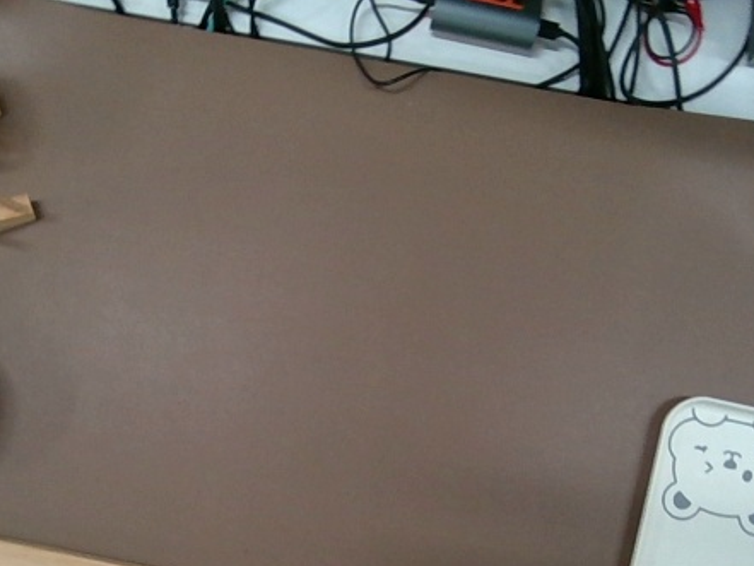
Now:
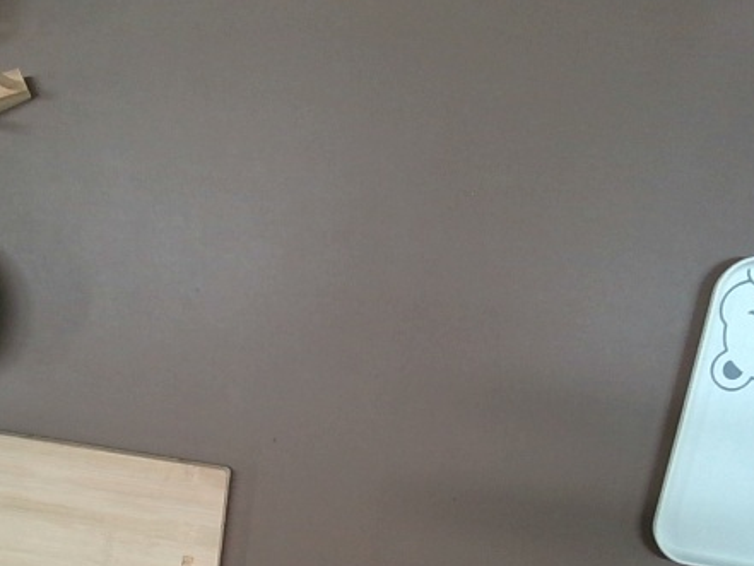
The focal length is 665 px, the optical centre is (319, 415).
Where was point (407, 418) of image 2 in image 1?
[376, 534]
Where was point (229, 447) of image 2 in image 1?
[201, 556]
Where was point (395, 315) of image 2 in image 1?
[367, 436]
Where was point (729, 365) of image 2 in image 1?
[678, 495]
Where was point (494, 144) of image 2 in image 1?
[462, 284]
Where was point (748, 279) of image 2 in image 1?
[693, 417]
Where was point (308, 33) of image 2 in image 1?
[296, 178]
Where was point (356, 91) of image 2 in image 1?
[337, 231]
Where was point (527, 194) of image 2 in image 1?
[491, 330]
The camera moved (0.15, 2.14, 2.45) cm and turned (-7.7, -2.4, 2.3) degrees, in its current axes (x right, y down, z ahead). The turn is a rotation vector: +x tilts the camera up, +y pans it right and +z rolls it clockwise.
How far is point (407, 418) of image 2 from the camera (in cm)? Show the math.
In image 1: (376, 534)
Lens distortion: small
With the camera's turn undone = (376, 534) rotated by (7.7, 2.4, -2.3) degrees = (406, 441)
Disparity in y = 441 - 418 = 23 px
Pixels from centre = 441 - 415 = 26 px
Depth = (focal length * move down - pixels from centre * move ahead) / disparity = (665 * 2.14 - 26 * 2.45) / 23 = (1423.1 - 63.7) / 23 = 1359.4 / 23 = 59.1 cm
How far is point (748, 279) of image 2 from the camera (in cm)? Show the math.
In image 1: (693, 417)
Lens distortion: small
With the camera's turn undone = (693, 417) rotated by (7.7, 2.4, -2.3) degrees = (733, 310)
Disparity in y = 310 - 279 = 31 px
Pixels from centre = 310 - 415 = -105 px
Depth = (focal length * move down - pixels from centre * move ahead) / disparity = (665 * 2.14 - (-105) * 2.45) / 31 = (1423.1 - (-257.25)) / 31 = 1680.35 / 31 = 54.2 cm
